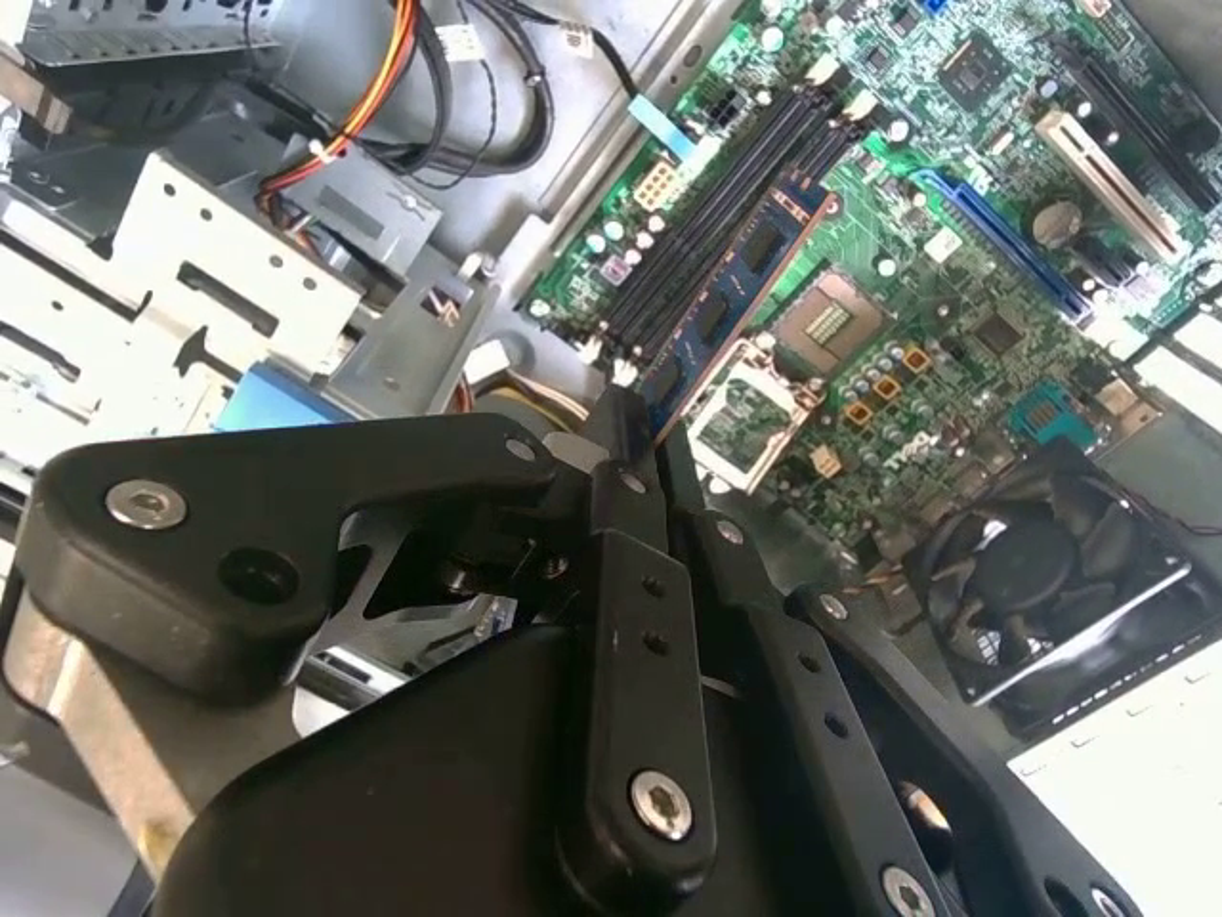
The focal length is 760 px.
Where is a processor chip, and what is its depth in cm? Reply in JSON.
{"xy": [978, 71], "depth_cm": 29.9}
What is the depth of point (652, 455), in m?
0.134
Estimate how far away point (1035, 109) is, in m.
0.305
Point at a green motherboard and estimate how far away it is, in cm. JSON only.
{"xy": [1020, 220], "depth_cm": 32.8}
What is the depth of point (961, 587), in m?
0.326
